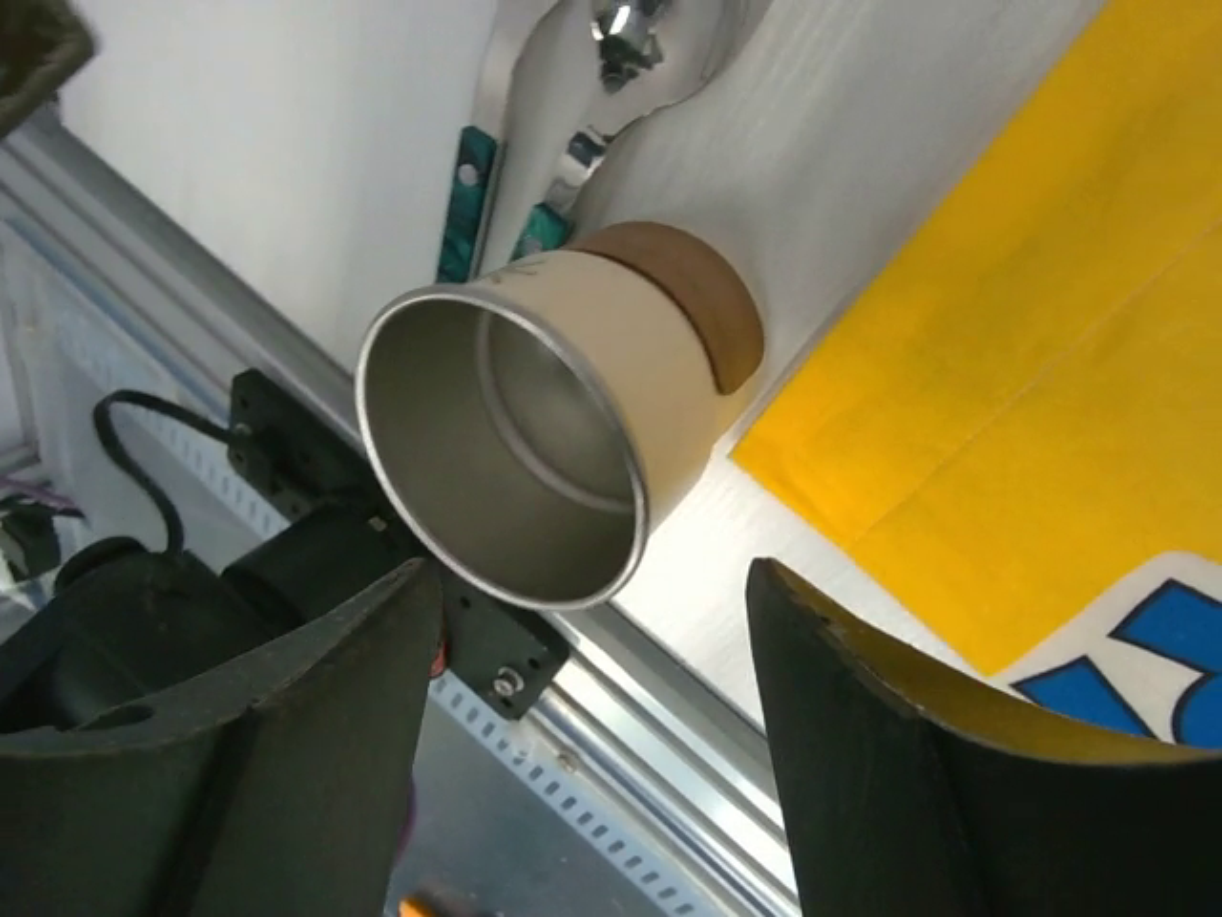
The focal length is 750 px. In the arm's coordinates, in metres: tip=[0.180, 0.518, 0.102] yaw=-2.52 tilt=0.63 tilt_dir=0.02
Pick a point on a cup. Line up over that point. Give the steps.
Cup: pixel (545, 402)
Where the gripper would land: (741, 416)
Gap right in the image ≈ -0.051 m
Gap up in the image ≈ -0.001 m
Image right, in the arm's axes = (cos(yaw), sin(yaw)) = (cos(-2.52), sin(-2.52)) = (-0.813, -0.582)
Image up, in the arm's axes = (-sin(yaw), cos(yaw)) = (0.582, -0.813)
Move = gap right · image right + gap up · image up = -0.051 · (-0.813, -0.582) + (-0.001) · (0.582, -0.813) = (0.041, 0.030) m
New position = tip + move = (0.180, 0.518) + (0.041, 0.030) = (0.221, 0.548) m
Length of the move = √(0.041² + 0.030²) = 0.051 m
Lined up before the move (within 0.02 m)? 0.051 ≥ 0.02, so no
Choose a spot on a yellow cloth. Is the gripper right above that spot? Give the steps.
Yellow cloth: pixel (999, 430)
Where the gripper would land: (741, 416)
Gap right in the image ≈ 0.063 m
Gap up in the image ≈ 0.011 m
Image right, in the arm's axes = (cos(yaw), sin(yaw)) = (cos(-2.52), sin(-2.52)) = (-0.813, -0.582)
Image up, in the arm's axes = (-sin(yaw), cos(yaw)) = (0.582, -0.813)
Move = gap right · image right + gap up · image up = 0.063 · (-0.813, -0.582) + 0.011 · (0.582, -0.813) = (-0.045, -0.046) m
New position = tip + move = (0.180, 0.518) + (-0.045, -0.046) = (0.135, 0.472) m
Length of the move = √((-0.045)² + (-0.046)²) = 0.064 m
Lined up (within 0.02 m)? 0.064 ≥ 0.02, so no
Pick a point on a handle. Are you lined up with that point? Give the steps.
Handle: pixel (478, 144)
Where the gripper would land: (741, 416)
Gap right in the image ≈ -0.084 m
Gap up in the image ≈ 0.064 m
Image right, in the arm's axes = (cos(yaw), sin(yaw)) = (cos(-2.52), sin(-2.52)) = (-0.813, -0.582)
Image up, in the arm's axes = (-sin(yaw), cos(yaw)) = (0.582, -0.813)
Move = gap right · image right + gap up · image up = -0.084 · (-0.813, -0.582) + 0.064 · (0.582, -0.813) = (0.106, -0.003) m
New position = tip + move = (0.180, 0.518) + (0.106, -0.003) = (0.286, 0.515) m
Length of the move = √(0.106² + (-0.003)²) = 0.106 m
Lined up (within 0.02 m)? 0.106 ≥ 0.02, so no
